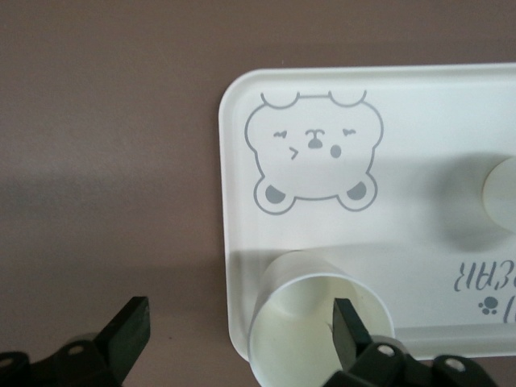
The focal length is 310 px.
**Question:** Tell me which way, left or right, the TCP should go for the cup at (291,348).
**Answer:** right

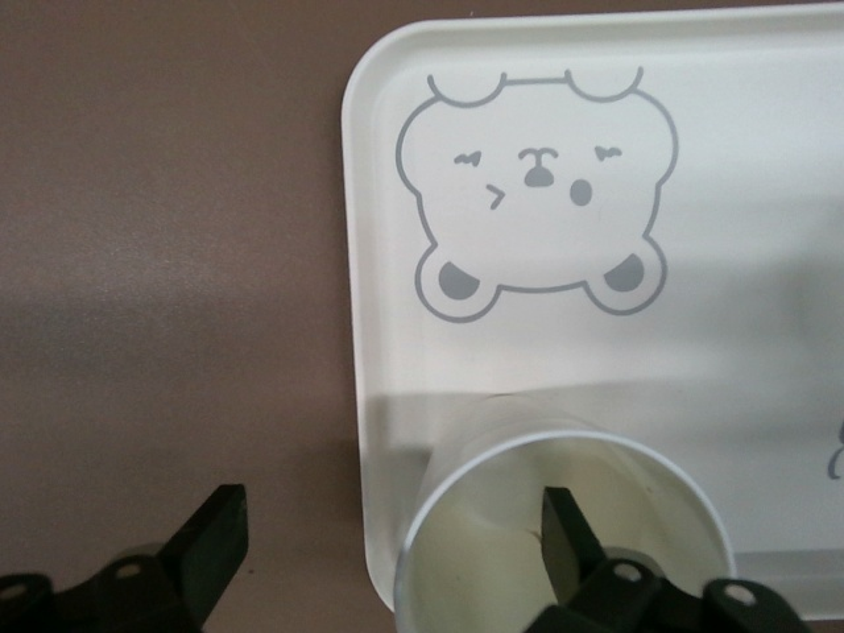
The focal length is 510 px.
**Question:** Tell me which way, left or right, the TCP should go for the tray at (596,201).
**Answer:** right

